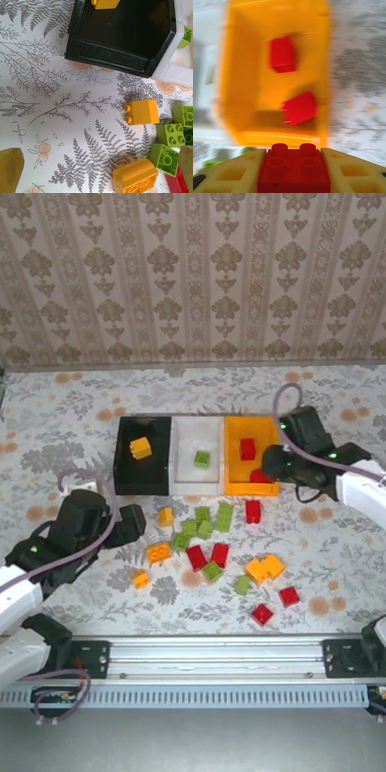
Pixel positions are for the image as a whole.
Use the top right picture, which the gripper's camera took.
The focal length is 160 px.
Are the jaws nearer the orange bin @ column 225, row 80 or the red brick @ column 294, row 172?
red brick
